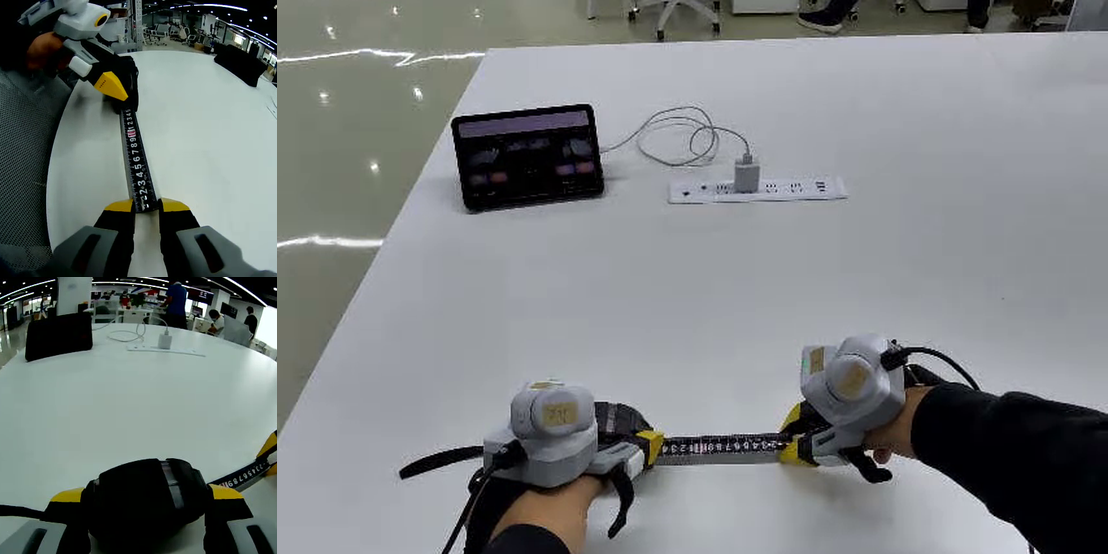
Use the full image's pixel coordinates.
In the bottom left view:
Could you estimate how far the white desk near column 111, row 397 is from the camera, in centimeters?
26.1
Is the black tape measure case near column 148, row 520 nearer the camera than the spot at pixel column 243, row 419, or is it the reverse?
black tape measure case near column 148, row 520
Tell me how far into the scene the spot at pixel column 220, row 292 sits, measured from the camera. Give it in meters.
3.755
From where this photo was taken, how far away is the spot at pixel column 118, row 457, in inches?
6.9
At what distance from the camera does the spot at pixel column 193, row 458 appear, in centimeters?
18.2
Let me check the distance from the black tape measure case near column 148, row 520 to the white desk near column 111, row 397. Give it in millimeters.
221
